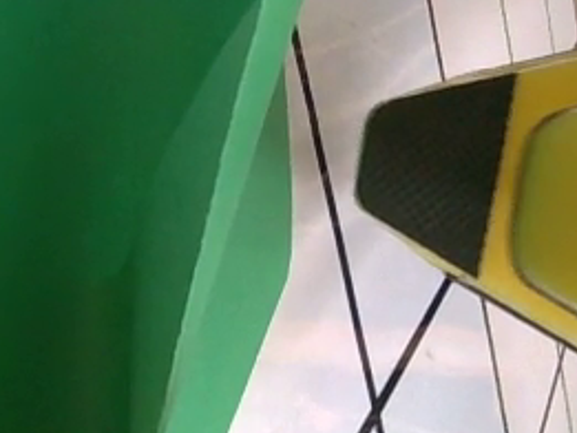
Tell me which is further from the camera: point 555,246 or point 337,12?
point 337,12

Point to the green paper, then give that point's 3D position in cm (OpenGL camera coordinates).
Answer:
(80, 74), at (-2.4, 1.6, -9.8)

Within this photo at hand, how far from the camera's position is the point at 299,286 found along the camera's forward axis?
0.17m

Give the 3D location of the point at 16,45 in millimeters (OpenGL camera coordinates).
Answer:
(-30, 19, -94)

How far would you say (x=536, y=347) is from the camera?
0.37 metres

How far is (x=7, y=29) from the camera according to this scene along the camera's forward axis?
9.3cm

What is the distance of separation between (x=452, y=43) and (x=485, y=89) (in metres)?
0.16

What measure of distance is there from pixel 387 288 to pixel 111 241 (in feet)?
0.41

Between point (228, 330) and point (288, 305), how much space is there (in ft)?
0.09

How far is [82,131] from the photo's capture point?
9.9cm

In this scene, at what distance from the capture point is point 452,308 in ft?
0.87

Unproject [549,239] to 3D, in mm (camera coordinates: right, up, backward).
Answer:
(22, -2, -81)

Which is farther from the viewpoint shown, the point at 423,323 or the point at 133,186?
the point at 423,323

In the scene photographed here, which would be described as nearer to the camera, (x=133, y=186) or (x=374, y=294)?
(x=133, y=186)

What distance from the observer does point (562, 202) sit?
8.0cm

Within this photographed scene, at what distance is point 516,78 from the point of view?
12.9 centimetres

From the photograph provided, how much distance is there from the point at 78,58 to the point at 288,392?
0.09 meters

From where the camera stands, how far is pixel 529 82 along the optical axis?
0.424ft
